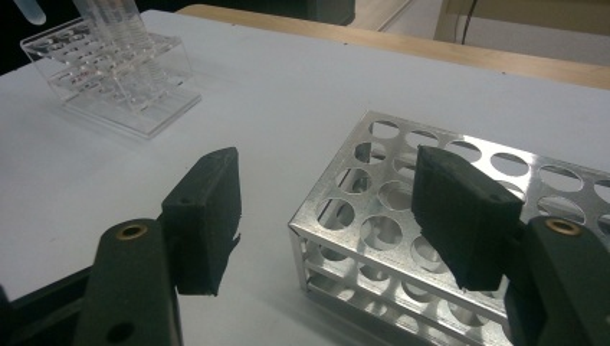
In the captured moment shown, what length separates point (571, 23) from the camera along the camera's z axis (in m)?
1.17

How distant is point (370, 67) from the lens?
38.8 centimetres

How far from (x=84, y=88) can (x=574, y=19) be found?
1559 millimetres

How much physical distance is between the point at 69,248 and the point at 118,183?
6.5 centimetres

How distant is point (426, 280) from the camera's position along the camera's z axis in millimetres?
128

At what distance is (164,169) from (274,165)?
101mm

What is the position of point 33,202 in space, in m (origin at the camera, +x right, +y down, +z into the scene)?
(-0.232, 0.025, 0.266)

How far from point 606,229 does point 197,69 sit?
1.380 feet

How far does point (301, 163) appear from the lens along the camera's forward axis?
0.920 feet

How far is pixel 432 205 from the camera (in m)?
0.09

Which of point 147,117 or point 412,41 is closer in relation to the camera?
point 147,117

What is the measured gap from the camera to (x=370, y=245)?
0.14 m

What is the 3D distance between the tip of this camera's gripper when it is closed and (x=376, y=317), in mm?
104

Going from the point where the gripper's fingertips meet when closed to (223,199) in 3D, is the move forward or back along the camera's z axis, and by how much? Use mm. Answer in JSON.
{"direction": "back", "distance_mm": 25}

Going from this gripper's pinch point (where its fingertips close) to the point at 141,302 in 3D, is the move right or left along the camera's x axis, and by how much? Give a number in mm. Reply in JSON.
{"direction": "left", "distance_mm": 36}

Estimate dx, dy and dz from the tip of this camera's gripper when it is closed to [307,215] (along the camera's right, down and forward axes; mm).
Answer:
(-8, 14, 40)

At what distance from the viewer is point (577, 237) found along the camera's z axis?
0.214 feet

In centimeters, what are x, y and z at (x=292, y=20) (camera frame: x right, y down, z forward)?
(-2.1, -27.1, 55.7)

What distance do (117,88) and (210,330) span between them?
267 mm

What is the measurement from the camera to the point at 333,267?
6.53 inches

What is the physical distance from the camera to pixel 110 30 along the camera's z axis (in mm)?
317

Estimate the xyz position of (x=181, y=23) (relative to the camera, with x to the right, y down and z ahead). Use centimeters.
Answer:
(-20.8, -25.2, 52.7)

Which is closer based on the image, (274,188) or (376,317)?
(376,317)

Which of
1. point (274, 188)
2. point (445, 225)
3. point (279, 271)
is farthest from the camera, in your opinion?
point (274, 188)

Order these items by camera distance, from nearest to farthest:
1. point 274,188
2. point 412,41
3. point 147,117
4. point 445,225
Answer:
point 445,225 < point 274,188 < point 147,117 < point 412,41

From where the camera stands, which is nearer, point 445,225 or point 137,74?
point 445,225

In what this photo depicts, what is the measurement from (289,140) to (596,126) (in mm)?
286
